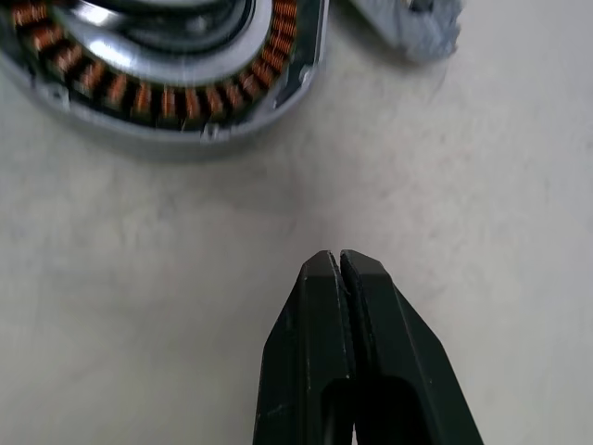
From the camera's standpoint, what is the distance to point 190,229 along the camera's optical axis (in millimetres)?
107

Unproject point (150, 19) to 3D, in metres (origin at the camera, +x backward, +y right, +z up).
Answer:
(-0.091, -0.036, 0.051)

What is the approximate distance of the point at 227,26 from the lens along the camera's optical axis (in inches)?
3.95

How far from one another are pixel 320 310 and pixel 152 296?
0.055 metres

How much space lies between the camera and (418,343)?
2.50 inches

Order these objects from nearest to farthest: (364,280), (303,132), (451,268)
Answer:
(364,280) → (303,132) → (451,268)

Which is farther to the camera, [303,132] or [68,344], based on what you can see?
[303,132]

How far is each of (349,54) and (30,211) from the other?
11.7 cm

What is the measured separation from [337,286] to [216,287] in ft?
0.155

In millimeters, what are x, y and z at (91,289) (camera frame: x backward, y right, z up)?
(-94, -52, -17)

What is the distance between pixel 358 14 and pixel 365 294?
119mm

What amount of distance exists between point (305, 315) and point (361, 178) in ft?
0.275

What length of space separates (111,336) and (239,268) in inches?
1.53

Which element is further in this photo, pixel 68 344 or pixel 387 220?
pixel 387 220

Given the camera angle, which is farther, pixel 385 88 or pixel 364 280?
pixel 385 88

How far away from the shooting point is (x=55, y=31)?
0.275 feet

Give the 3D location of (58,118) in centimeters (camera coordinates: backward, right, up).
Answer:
(-9.4, -6.1, 2.7)

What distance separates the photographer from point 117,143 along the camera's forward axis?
9.9 cm

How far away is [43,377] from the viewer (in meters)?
0.086

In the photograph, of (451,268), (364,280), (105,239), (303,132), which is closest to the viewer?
(364,280)

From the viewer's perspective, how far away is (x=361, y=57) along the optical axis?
0.462 feet

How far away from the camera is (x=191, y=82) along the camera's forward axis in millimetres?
98

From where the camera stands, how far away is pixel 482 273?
16.6 cm
